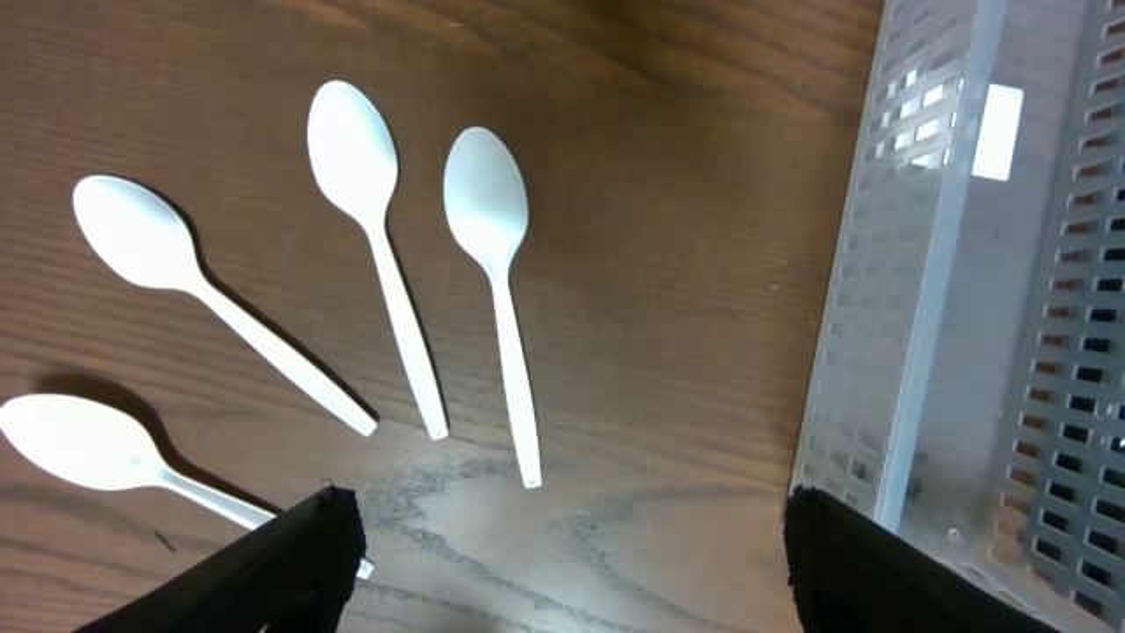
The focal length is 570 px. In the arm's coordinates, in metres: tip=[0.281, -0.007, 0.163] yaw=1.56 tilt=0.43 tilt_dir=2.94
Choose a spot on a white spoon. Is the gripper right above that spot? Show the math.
White spoon: at (354, 157)
Spot straight below the gripper: (531, 376)
Gap right in the picture ≈ -0.082 m
Gap up in the picture ≈ 0.100 m
Picture right, in the arm's axes = (cos(yaw), sin(yaw)) = (cos(1.56), sin(1.56)) = (0.011, 1.000)
Picture up, in the arm's axes = (-sin(yaw), cos(yaw)) = (-1.000, 0.011)
Move = gap right * picture right + gap up * picture up = -0.082 * (0.011, 1.000) + 0.100 * (-1.000, 0.011) = (-0.101, -0.081) m
Target = tip + move = (0.281, -0.007) + (-0.101, -0.081) = (0.180, -0.088) m
Distance to move = sqrt((-0.101)^2 + (-0.081)^2) = 0.129 m
Lined up (within 0.02 m)? 0.129 >= 0.02, so no
